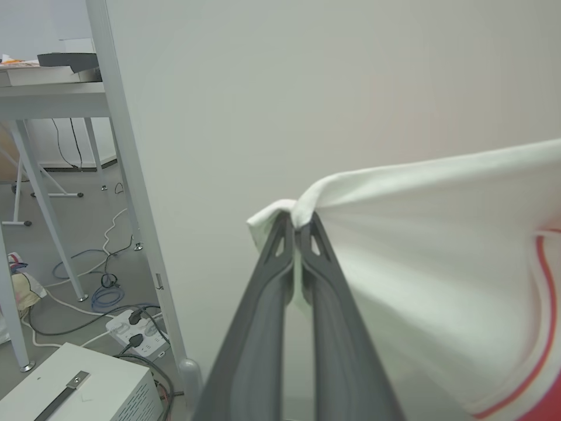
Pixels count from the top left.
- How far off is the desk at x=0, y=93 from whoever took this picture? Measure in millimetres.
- 473 mm
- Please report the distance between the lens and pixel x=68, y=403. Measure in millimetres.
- 566 mm
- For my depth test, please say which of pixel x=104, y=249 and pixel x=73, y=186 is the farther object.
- pixel x=73, y=186
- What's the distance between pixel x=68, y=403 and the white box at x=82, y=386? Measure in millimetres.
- 38 mm
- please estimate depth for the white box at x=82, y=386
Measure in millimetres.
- 600 mm
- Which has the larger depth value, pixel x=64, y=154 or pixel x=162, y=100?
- pixel x=64, y=154
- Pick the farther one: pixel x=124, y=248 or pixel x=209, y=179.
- pixel x=124, y=248
